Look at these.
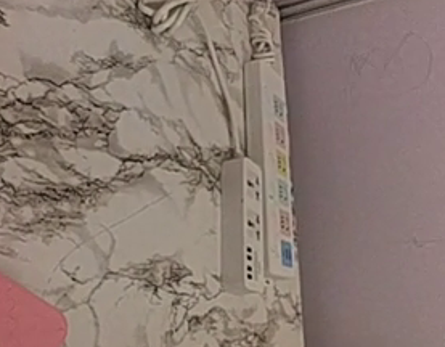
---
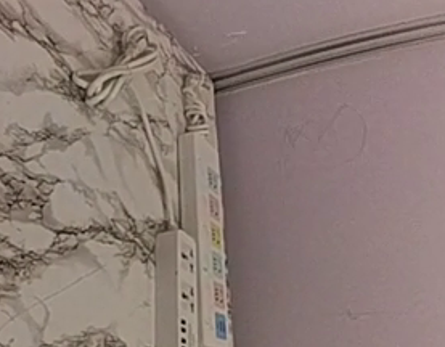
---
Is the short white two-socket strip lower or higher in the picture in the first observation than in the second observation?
higher

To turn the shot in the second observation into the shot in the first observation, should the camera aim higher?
no

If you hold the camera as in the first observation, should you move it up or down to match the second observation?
up

